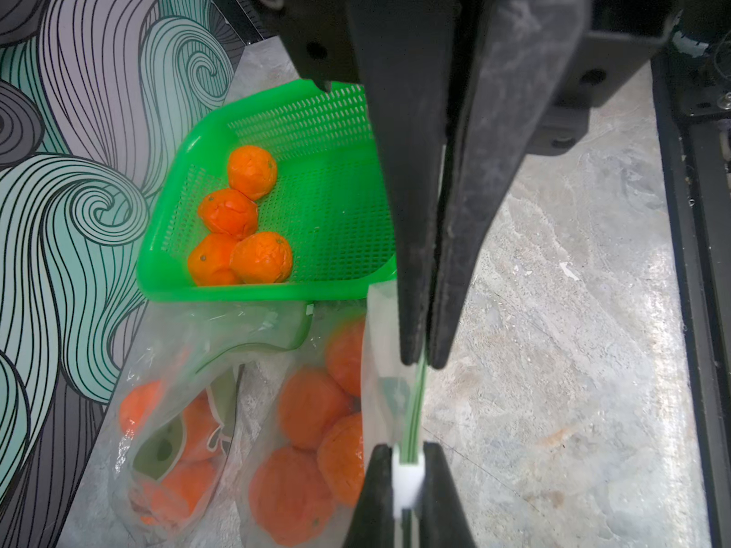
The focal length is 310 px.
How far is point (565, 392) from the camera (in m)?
0.269
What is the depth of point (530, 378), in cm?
28.1
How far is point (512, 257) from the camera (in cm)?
32.1
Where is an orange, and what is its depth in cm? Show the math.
Location: (291, 501)
Edge pixels: (251, 513), (324, 480)
Size in the image = sqrt((324 - 251)**2 + (513 - 480)**2) = 80 px
Physical size ~ 7.4 cm
Depth = focal length * physical size / size in the image = 310 * 7.4 / 80 = 28.7 cm
